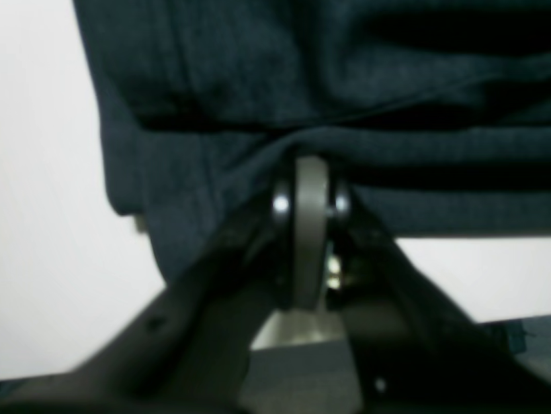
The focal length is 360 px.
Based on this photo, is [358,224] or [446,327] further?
[358,224]

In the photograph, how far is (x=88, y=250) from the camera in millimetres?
141

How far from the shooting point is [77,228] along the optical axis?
0.141 m

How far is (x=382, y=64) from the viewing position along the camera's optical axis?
106 mm

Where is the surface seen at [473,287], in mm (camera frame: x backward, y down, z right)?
(-114, 27, 66)

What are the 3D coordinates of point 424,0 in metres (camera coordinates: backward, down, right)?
(-0.098, -0.058, 0.042)

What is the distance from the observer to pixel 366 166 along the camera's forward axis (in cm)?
11.2

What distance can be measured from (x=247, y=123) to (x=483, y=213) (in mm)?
81

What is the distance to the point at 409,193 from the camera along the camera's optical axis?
11.4cm

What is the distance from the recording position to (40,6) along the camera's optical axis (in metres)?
0.128

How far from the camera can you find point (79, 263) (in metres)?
0.143

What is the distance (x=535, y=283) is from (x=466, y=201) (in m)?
0.035

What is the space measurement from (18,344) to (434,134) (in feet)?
0.591

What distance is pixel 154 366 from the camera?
55mm

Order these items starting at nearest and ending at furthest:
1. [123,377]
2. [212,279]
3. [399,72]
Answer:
1. [123,377]
2. [212,279]
3. [399,72]

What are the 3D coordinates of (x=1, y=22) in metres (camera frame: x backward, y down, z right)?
(-0.131, -0.063, -0.094)

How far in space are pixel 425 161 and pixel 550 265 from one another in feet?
0.175

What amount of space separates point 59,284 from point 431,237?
0.140 metres

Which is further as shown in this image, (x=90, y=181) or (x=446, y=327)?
(x=90, y=181)

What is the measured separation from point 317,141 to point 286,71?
0.024 meters

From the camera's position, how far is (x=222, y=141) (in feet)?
0.401

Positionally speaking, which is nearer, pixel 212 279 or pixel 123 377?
pixel 123 377

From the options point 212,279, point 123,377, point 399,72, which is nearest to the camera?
point 123,377
